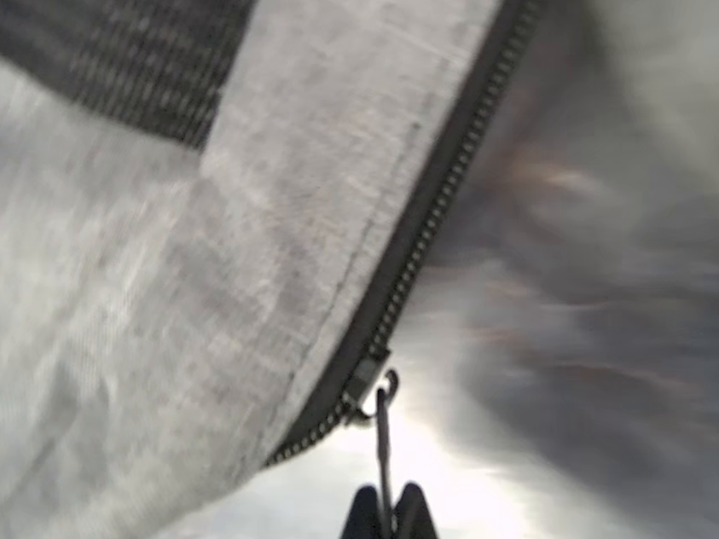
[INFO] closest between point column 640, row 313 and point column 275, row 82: point column 275, row 82
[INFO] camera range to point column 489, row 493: 13 cm
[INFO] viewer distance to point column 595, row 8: 10 cm
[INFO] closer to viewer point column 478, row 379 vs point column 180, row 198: point column 180, row 198
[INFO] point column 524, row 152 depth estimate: 11 cm
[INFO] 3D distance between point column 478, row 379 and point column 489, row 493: 2 cm
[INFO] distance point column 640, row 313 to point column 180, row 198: 9 cm
